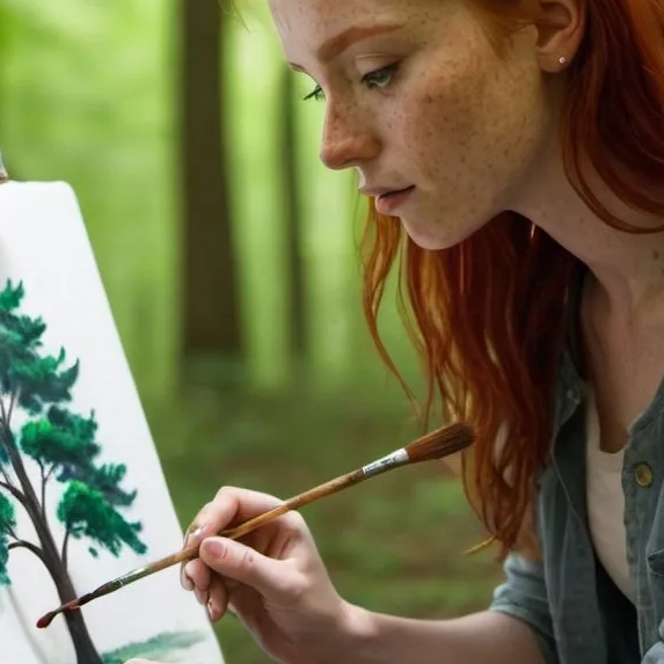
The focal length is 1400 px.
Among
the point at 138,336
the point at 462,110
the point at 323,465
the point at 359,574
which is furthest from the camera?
the point at 138,336

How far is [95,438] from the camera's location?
1.55 m

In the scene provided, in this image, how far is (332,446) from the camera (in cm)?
568

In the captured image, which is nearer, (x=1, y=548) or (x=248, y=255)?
(x=1, y=548)

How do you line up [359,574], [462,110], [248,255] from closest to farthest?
[462,110] → [359,574] → [248,255]

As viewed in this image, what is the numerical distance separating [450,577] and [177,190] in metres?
2.49

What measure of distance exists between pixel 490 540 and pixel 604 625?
0.17 m

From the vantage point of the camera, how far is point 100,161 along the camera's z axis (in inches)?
481

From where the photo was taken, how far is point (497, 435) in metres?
1.63

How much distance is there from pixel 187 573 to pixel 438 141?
48cm

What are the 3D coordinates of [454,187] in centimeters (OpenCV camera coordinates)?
(11, -13, 129)

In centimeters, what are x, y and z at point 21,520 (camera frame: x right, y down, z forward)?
(-31, 19, 140)

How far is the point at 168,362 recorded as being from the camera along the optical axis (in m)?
10.5

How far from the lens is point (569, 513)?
1.54m

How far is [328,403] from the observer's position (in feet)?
20.9

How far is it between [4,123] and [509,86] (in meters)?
8.65

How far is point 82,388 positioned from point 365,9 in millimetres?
561

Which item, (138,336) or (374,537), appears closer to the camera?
(374,537)

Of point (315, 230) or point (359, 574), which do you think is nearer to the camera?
point (359, 574)

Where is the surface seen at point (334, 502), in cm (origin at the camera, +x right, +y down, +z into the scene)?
(1, 62, 515)

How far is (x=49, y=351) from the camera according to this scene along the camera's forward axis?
1.52 metres

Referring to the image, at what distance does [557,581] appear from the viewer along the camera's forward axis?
156cm

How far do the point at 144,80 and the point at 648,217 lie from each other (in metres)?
11.1
